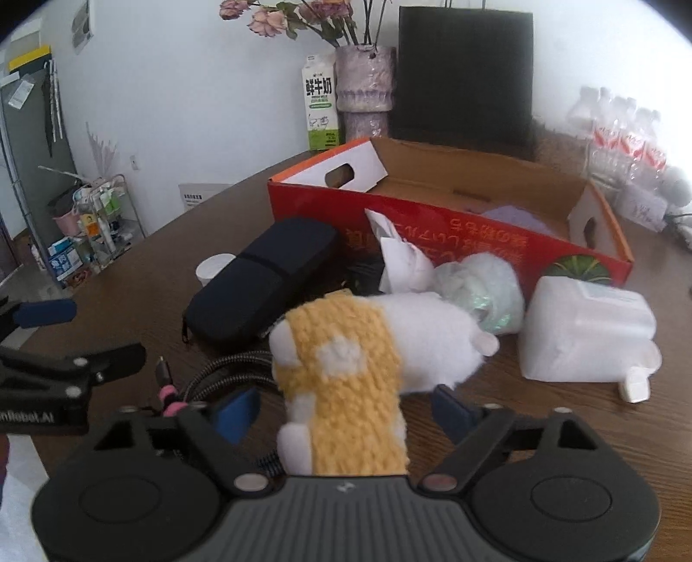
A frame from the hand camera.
The yellow-and-white plush toy @ x=346, y=368: less than 0.3 m from camera?

yes

The red cardboard box @ x=454, y=229: less than 0.1 m from camera?

no

The white plastic jug @ x=584, y=333: less than 0.07 m from camera?

no

The spot at x=422, y=90: less than 0.35 m from camera?

no

The spot at x=277, y=273: less than 0.1 m from camera?

no

